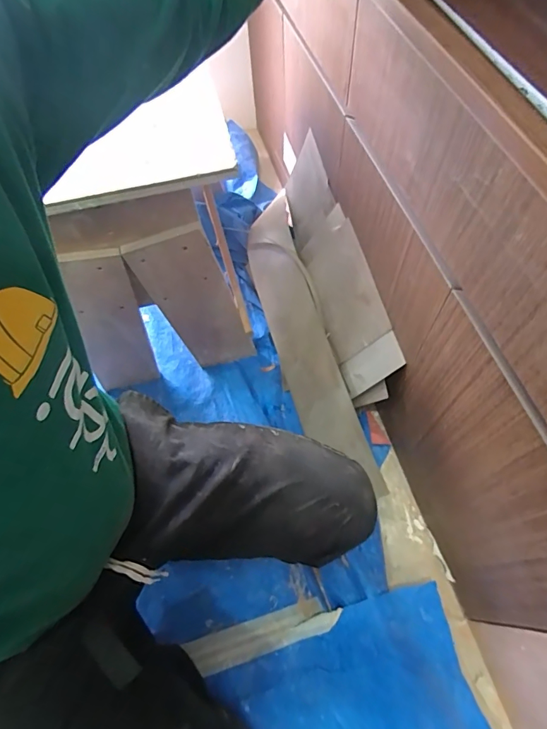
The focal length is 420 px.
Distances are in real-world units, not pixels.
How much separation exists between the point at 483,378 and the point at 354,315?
349 mm

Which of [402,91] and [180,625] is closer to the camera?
[402,91]

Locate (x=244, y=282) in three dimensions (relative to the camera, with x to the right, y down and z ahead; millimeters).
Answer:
(-75, -214, 1094)

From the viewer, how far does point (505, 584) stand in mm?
572

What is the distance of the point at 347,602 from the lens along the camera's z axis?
725mm

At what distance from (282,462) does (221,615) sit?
0.390m

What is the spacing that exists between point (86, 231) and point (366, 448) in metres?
0.615

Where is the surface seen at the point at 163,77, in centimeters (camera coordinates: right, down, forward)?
(-9.3, -24.3, 35.4)

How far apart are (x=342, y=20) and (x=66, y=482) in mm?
719

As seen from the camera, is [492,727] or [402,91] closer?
[402,91]

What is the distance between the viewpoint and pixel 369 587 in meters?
0.725

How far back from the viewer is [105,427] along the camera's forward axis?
15.71 inches

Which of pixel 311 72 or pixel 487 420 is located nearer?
pixel 487 420

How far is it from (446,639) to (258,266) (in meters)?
0.865

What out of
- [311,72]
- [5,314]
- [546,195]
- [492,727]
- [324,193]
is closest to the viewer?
[5,314]

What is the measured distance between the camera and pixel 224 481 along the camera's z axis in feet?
1.820

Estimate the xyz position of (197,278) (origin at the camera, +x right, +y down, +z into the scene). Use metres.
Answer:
(-0.140, -0.158, 0.770)

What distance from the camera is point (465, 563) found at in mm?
718

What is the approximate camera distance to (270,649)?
29.39 inches

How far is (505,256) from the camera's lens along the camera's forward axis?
0.410 m

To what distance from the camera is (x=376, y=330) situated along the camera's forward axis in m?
0.775

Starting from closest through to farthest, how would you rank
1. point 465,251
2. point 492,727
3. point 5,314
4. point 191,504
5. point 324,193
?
point 5,314 < point 465,251 < point 191,504 < point 492,727 < point 324,193

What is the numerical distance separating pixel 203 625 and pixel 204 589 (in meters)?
0.061
